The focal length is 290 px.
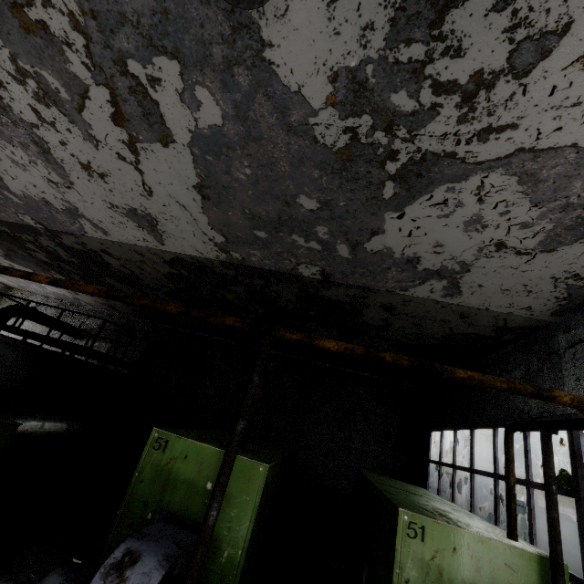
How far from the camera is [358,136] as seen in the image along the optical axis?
3553 millimetres

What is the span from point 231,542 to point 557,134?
20.7 ft

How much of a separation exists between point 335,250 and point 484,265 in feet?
8.52

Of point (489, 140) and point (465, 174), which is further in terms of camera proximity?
point (465, 174)

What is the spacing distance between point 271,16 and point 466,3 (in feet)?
5.43

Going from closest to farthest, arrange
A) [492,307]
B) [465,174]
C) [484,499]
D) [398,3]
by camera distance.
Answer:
1. [398,3]
2. [465,174]
3. [492,307]
4. [484,499]

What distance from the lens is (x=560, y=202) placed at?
362 centimetres

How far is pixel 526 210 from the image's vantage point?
3852mm

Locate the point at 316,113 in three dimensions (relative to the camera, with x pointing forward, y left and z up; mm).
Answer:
(3438, -285, 2100)

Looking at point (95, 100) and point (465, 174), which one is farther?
point (95, 100)

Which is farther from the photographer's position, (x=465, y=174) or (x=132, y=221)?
(x=132, y=221)

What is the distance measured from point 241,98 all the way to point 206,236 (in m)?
3.60

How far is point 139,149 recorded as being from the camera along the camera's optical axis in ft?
15.5

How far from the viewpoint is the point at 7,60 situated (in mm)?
3902

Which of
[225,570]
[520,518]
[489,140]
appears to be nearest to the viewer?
[489,140]

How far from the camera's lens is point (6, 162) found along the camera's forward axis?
6.12m

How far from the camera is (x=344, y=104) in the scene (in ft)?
10.7

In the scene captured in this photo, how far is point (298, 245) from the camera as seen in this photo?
6.02 meters

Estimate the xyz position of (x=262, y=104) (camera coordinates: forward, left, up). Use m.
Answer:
(3.51, 0.36, 2.26)

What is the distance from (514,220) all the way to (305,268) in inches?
155

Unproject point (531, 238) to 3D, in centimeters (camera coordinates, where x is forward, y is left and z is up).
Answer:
(425, -349, 78)

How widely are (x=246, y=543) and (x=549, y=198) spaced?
6.04 m

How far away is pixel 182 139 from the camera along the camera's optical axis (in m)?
4.31
